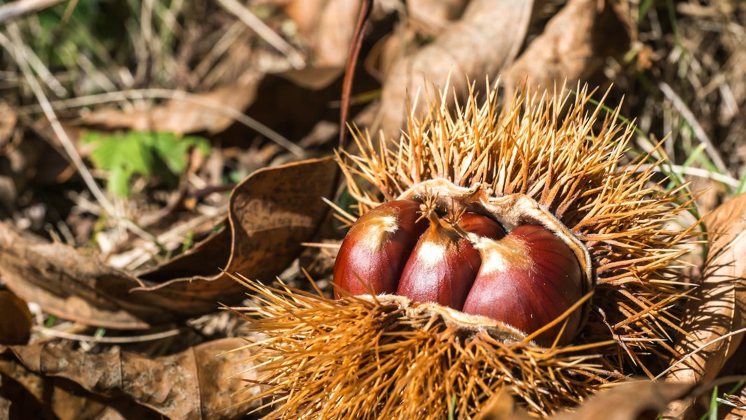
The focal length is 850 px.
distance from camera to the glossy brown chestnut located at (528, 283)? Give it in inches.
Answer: 6.3 in from the camera.
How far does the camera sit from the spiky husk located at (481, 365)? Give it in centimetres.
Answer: Roughly 15.9 cm from the viewpoint.
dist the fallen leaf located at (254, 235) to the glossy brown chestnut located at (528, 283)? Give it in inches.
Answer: That's roughly 2.8 in.
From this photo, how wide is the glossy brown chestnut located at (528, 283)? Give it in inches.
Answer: 0.9 in or so.
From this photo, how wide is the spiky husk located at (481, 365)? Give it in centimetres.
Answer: Probably around 8.8 cm.
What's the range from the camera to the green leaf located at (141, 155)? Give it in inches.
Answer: Around 10.8 in.
